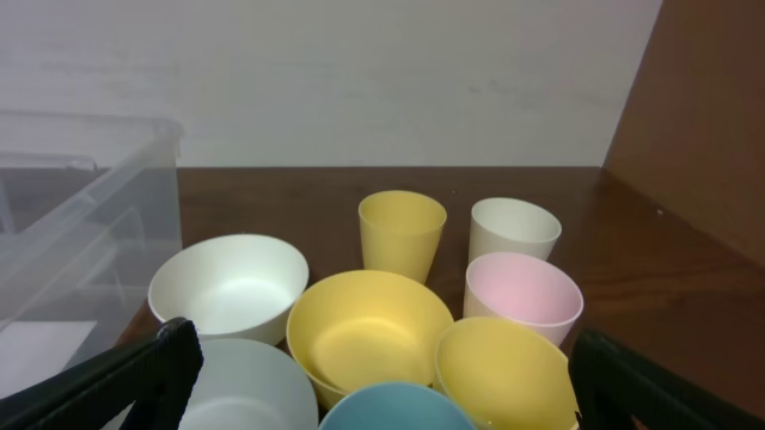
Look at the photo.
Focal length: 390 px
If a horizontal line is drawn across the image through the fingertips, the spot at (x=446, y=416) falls below it.
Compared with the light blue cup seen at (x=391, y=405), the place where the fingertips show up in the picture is higher.
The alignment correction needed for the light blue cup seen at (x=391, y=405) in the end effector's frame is 0.6 centimeters to the right and 9.7 centimeters down.
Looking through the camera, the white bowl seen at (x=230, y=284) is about 35.7 centimeters away.
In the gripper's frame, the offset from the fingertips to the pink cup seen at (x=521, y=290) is 11.2 centimeters to the right, 11.2 centimeters down and 18.3 centimeters forward.
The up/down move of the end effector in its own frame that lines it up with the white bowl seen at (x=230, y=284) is 13.7 centimeters down.
